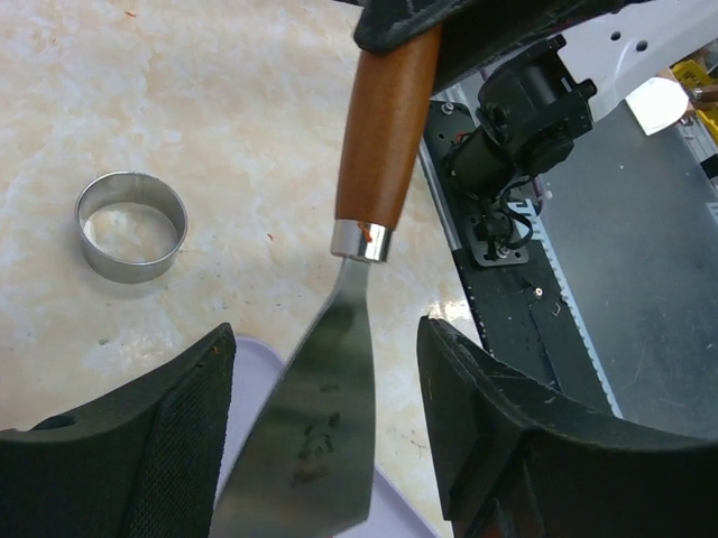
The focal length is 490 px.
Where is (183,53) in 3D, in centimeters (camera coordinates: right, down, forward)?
(-15.9, -19.6, 42.9)

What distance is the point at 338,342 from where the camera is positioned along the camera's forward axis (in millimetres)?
147

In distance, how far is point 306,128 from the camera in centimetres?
45.4

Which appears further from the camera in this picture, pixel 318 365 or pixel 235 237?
pixel 235 237

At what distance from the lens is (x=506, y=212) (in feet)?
1.658

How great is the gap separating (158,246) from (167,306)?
47 mm

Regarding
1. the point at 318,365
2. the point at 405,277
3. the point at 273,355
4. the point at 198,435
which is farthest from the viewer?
the point at 405,277

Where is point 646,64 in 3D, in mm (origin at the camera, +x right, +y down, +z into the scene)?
(212, -151, 366)

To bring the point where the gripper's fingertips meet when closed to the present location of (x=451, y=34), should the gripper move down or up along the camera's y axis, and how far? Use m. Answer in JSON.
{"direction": "up", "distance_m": 0.100}

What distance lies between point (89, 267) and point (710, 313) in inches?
26.44

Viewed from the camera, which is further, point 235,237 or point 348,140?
point 235,237

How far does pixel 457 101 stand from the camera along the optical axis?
56.5cm

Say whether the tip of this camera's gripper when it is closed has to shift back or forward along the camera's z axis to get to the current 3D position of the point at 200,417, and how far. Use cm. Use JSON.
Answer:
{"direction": "back", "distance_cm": 4.4}

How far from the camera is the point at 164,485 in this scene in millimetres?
84

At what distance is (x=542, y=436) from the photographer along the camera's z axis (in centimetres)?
7.4

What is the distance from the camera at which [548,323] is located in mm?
475

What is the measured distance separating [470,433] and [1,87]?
40.9 centimetres

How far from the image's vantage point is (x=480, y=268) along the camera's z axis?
0.469 metres

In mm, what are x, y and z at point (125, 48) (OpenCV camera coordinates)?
(-201, -190, 403)

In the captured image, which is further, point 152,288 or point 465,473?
point 152,288

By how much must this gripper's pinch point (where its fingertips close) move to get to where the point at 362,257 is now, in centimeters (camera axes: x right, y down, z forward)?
(0.9, -2.3, 0.1)

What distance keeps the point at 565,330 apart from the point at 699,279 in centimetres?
26.8

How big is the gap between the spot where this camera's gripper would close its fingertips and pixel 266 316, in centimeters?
21.9

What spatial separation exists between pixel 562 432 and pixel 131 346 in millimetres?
297

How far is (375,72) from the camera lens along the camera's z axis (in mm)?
147

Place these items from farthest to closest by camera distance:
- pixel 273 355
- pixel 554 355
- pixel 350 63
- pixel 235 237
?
1. pixel 350 63
2. pixel 554 355
3. pixel 235 237
4. pixel 273 355

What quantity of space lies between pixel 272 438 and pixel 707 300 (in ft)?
2.133
